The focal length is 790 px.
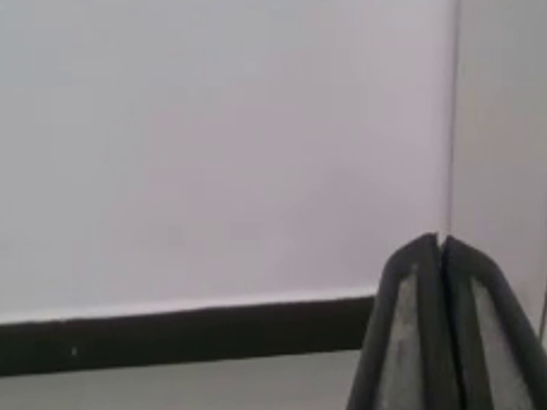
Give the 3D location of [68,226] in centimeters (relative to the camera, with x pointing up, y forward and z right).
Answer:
(-2.0, 65.3, -16.1)

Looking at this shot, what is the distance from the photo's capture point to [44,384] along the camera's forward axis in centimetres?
72.7

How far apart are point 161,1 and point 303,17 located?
0.314ft

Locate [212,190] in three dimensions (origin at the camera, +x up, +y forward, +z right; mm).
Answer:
(10, 637, -46)

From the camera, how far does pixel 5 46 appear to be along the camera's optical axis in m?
0.58

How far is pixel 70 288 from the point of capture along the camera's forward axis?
2.244 ft

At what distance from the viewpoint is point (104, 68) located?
1.917 feet

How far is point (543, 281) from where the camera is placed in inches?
15.77

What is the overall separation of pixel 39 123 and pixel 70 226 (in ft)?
0.30

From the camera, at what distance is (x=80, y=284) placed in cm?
68.1

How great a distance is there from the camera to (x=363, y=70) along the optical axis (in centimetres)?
58.2

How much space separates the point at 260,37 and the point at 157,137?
11.1cm

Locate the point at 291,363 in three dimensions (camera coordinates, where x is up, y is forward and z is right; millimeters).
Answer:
(-147, 716, 18)

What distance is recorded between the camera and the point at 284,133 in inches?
24.01

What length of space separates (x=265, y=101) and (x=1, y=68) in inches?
7.21

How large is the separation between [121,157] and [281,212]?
0.13m

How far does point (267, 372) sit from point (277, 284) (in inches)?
3.46

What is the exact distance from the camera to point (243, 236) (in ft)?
2.16
